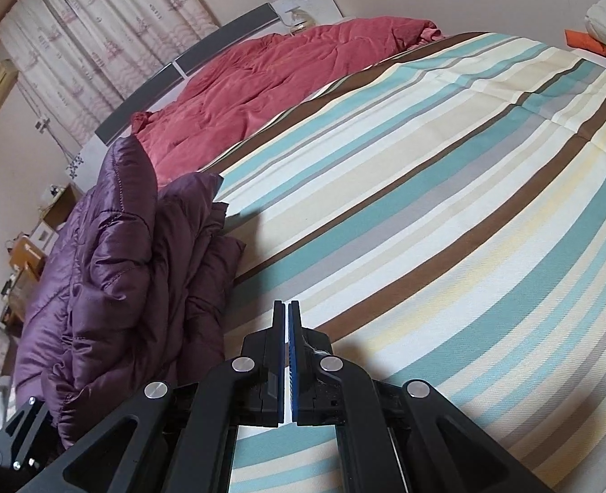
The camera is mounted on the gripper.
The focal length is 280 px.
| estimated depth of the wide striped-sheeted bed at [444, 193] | 17.9 centimeters |
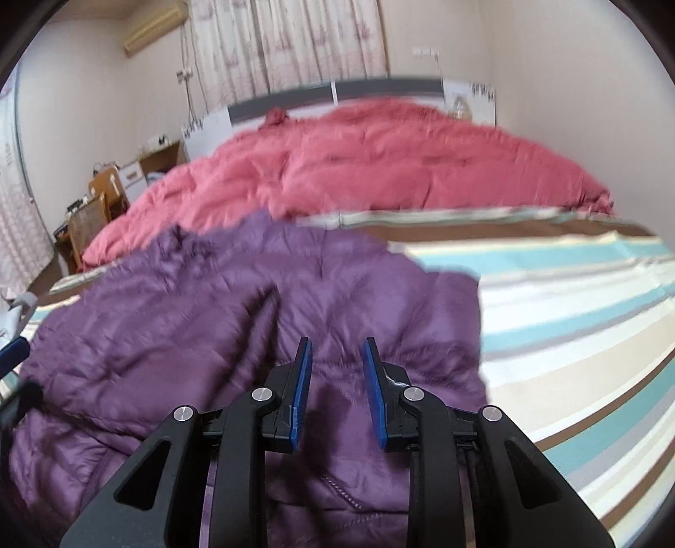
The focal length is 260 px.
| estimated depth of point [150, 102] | 158.6 centimeters |
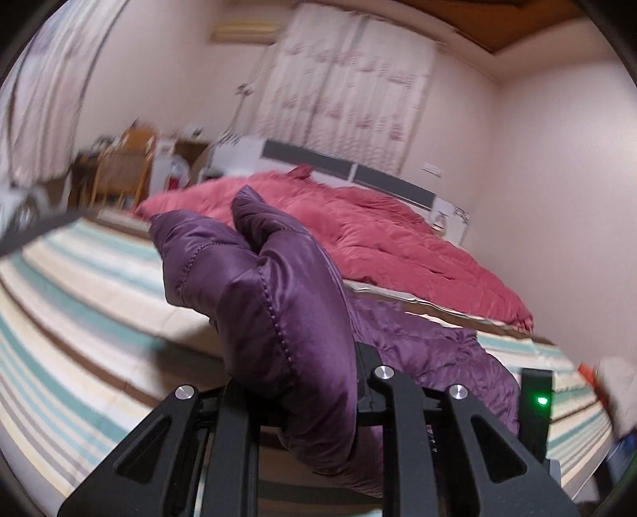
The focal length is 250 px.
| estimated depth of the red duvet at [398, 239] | 85.5 centimeters |
